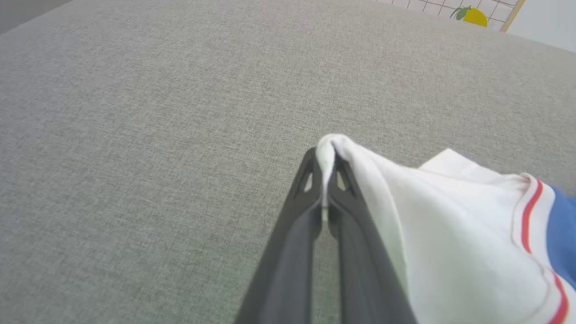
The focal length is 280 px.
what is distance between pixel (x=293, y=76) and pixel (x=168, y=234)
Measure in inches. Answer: 5.7 inches
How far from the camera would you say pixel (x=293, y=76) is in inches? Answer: 8.7 inches
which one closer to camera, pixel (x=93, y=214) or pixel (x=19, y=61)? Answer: Pixel (x=93, y=214)
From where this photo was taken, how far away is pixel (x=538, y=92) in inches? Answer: 9.2 inches
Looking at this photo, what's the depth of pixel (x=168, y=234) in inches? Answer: 5.9 inches
